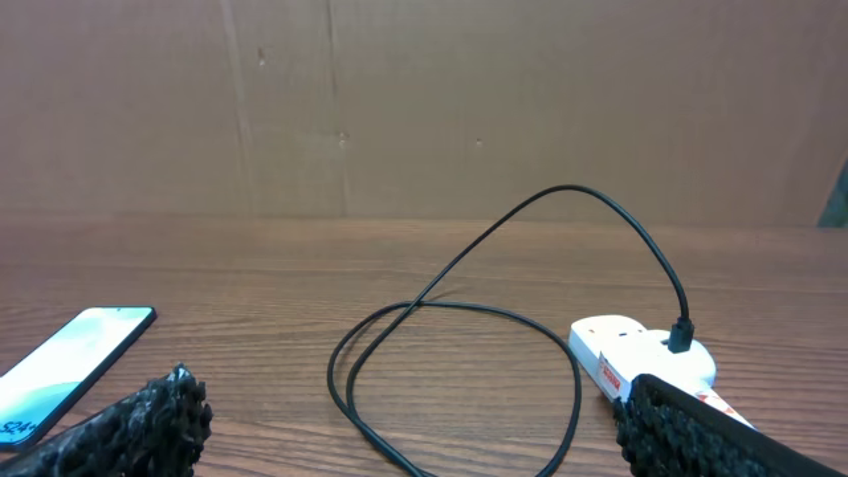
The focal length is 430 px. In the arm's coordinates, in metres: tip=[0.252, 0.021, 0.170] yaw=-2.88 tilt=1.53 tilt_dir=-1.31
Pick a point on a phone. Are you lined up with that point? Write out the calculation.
Phone: pixel (54, 375)
Where the gripper would land if lowered vertically: below the picture
Gap right in the picture ≈ -0.301 m
Gap up in the picture ≈ 0.188 m
Picture right, in the arm's axes = (cos(yaw), sin(yaw)) = (cos(-2.88), sin(-2.88)) = (-0.966, -0.259)
Picture up, in the arm's axes = (-sin(yaw), cos(yaw)) = (0.259, -0.966)
Move = gap right × picture right + gap up × picture up = -0.301 × (-0.966, -0.259) + 0.188 × (0.259, -0.966) = (0.339, -0.104) m
New position = tip + move = (0.252, 0.021) + (0.339, -0.104) = (0.591, -0.083) m
Distance to move = √(0.339² + (-0.104)²) = 0.355 m
Lined up (within 0.02 m)? 0.355 ≥ 0.02, so no
